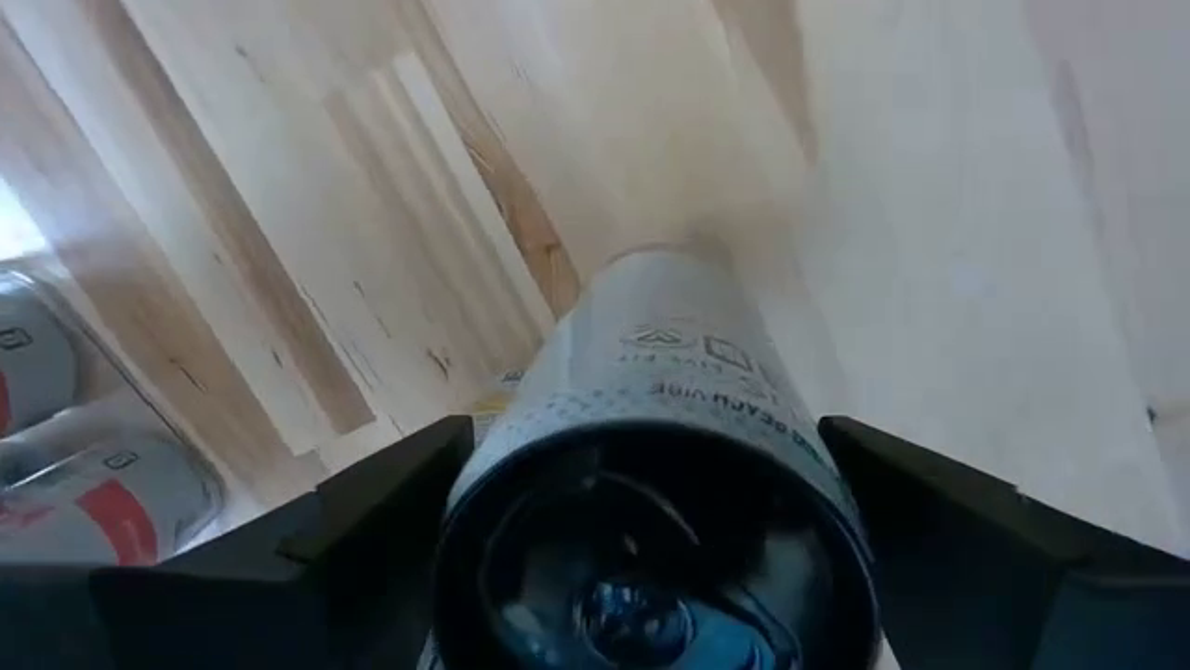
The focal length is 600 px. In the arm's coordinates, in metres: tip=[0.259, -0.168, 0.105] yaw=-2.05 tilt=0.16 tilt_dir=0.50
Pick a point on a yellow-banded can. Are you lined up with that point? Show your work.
Yellow-banded can: at (651, 542)
Spot straight below the gripper: (654, 444)
Error right in the picture ≈ 0.001 m
Error up in the picture ≈ 0.004 m
Picture right, in the arm's axes = (cos(yaw), sin(yaw)) = (cos(-2.05), sin(-2.05)) = (-0.461, -0.887)
Picture up, in the arm's axes = (-sin(yaw), cos(yaw)) = (0.887, -0.461)
Move = error right × picture right + error up × picture up = 0.001 × (-0.461, -0.887) + 0.004 × (0.887, -0.461) = (0.003, -0.003) m
Target = tip + move = (0.259, -0.168) + (0.003, -0.003) = (0.262, -0.171) m
Length of the move = √(0.003² + (-0.003)²) = 0.004 m
Lined up (within 0.02 m)? 0.004 < 0.02, so yes
